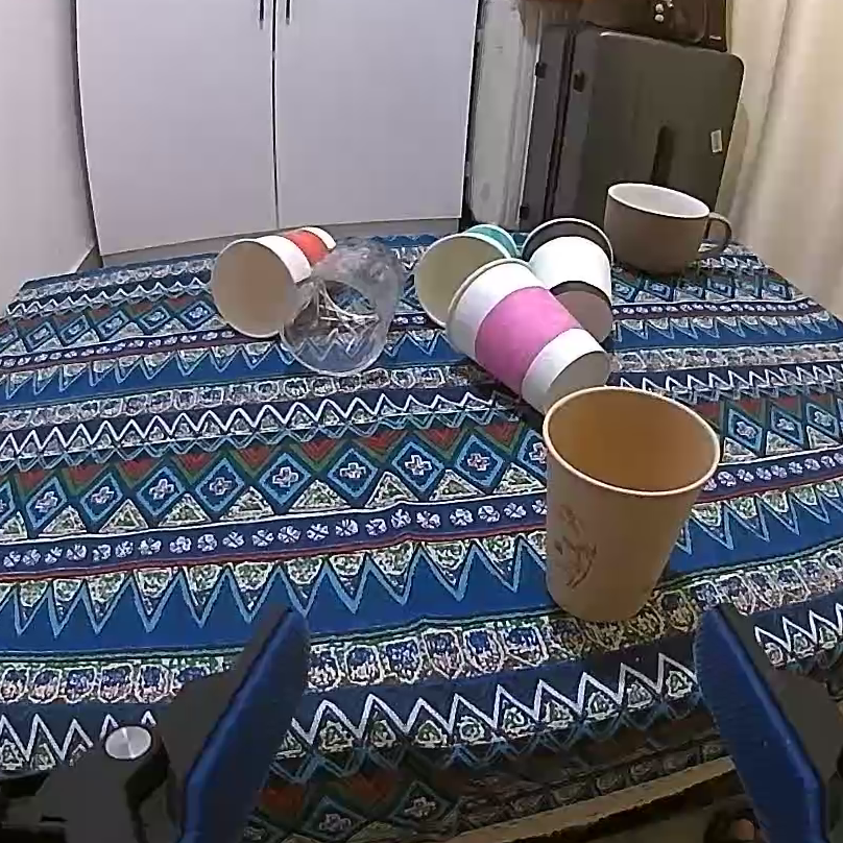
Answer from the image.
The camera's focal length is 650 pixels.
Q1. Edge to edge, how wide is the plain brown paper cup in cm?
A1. 5.7

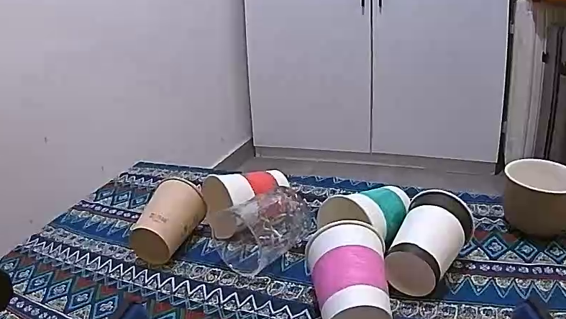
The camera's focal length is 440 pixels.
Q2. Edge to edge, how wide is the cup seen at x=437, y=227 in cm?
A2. 6.1

